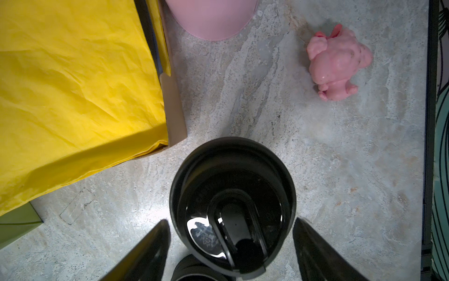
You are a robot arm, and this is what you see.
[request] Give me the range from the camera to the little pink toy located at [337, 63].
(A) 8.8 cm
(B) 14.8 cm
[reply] (B)
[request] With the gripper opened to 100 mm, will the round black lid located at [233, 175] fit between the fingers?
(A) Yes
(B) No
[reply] (A)
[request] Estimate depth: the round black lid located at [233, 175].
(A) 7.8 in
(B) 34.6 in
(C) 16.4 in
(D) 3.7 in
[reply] (D)
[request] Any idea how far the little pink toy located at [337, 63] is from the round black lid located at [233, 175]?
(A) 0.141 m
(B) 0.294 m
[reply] (A)
